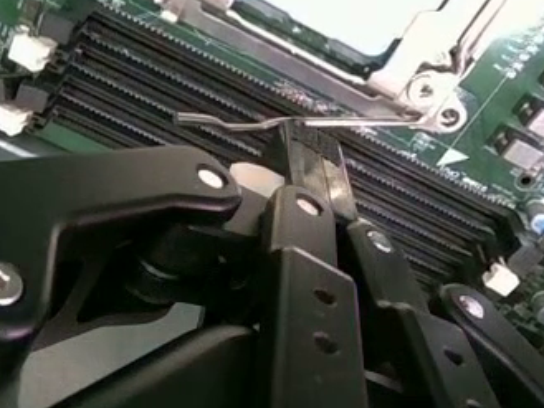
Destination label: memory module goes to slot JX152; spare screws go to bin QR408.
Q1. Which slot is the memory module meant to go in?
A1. Slot JX152

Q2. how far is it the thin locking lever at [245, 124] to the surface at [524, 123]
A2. approximately 7.5 centimeters

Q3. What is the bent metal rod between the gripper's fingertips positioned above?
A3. The long black slots

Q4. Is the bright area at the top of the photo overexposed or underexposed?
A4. Overexposed

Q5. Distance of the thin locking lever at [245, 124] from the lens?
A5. approximately 18.2 centimeters

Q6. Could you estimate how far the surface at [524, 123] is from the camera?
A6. approximately 17.7 centimeters

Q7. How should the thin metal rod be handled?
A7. Hold it firmly near its free end and swing it slowly about its hinge without bending it.

